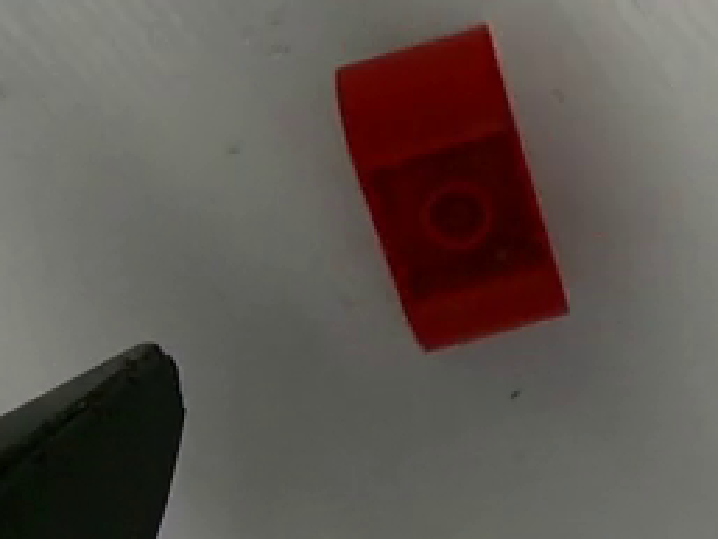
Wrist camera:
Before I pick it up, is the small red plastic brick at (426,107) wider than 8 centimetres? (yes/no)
No
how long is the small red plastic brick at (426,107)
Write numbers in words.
Six centimetres
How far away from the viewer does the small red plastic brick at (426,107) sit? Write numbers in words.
Twenty-one centimetres
